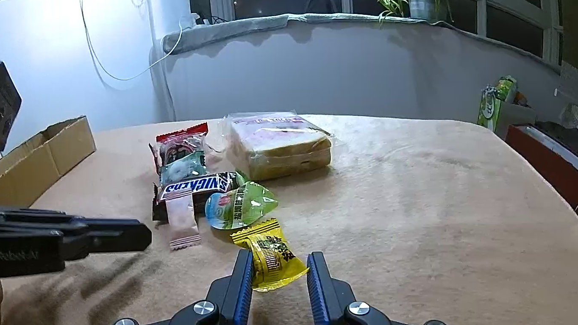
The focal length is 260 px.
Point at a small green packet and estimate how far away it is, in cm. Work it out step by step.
Pixel: (237, 208)
Edges: (207, 218), (273, 194)
Apparent span = √((273 - 207)² + (218 - 194)²) = 70 px
Physical span ≈ 4.9 cm
Depth = focal length × physical span / apparent span = 260 × 4.9 / 70 = 18.2 cm
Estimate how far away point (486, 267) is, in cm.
12.5
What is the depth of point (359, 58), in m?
0.674
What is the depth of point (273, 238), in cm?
13.4
